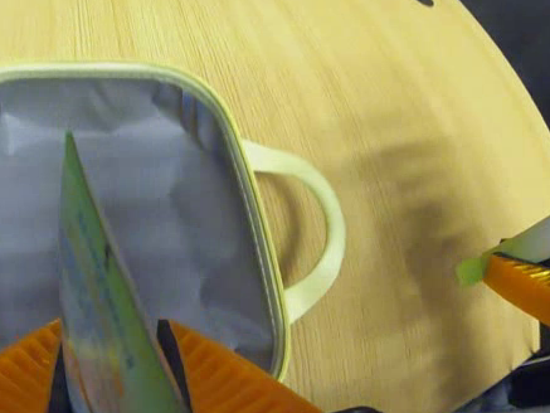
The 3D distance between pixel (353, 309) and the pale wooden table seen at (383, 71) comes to 32.1 cm.
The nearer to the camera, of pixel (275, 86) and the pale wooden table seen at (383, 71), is pixel (275, 86).
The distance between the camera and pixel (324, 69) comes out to 43.6 cm.
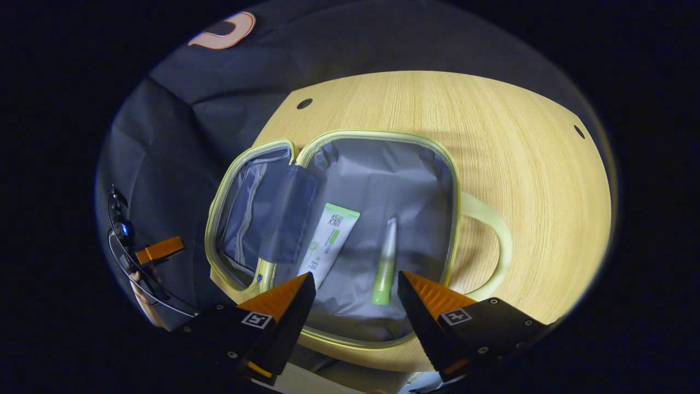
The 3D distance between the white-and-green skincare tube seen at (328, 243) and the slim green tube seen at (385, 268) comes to 9.1 cm.
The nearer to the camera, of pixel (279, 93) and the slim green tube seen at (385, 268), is the slim green tube seen at (385, 268).
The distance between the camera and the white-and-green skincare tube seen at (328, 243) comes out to 24.8 cm.
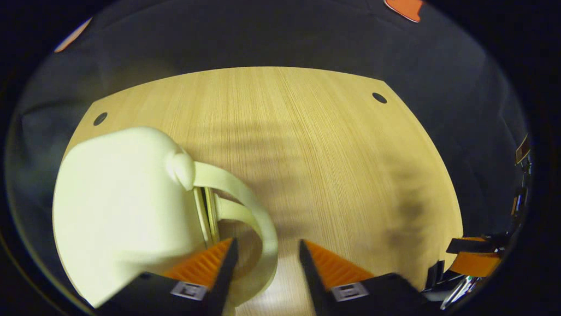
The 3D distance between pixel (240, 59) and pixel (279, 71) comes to 12.0 cm.
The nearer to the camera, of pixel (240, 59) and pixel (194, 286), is pixel (194, 286).
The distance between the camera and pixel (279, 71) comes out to 45.5 cm.
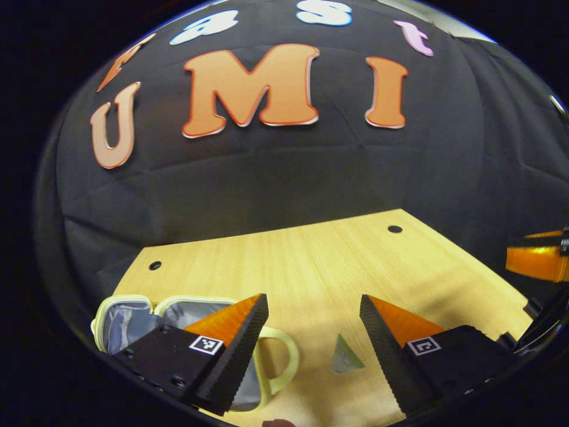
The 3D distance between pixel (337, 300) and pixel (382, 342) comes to 31.6 cm.
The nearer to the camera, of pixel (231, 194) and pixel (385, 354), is pixel (385, 354).
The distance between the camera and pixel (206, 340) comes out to 7.0 cm.
